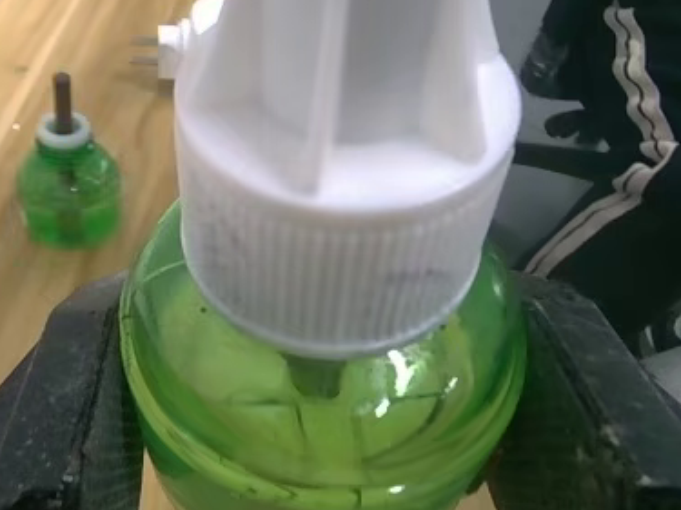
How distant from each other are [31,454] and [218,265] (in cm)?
2.3

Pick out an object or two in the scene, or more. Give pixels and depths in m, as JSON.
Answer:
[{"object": "bare dark wick", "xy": [62, 100], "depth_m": 0.262}]

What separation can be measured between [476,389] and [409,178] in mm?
25

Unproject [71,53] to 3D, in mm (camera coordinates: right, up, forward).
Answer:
(-155, 117, 395)

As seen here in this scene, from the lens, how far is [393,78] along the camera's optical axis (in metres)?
0.06

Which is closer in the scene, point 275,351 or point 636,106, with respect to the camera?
point 275,351

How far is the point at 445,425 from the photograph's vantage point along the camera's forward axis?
7.0cm

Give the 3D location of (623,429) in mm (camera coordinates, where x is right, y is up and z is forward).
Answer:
(24, -15, 66)

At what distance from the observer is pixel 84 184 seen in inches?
11.09

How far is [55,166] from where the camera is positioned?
275 millimetres

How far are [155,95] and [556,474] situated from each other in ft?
1.14

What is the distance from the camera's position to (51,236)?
29.1 centimetres

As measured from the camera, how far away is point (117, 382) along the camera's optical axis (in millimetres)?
70

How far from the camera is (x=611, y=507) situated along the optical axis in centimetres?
6.4

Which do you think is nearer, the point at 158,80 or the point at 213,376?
the point at 213,376

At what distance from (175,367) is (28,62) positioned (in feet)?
1.23

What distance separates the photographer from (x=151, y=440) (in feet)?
0.23

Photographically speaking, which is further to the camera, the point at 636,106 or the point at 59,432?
the point at 636,106
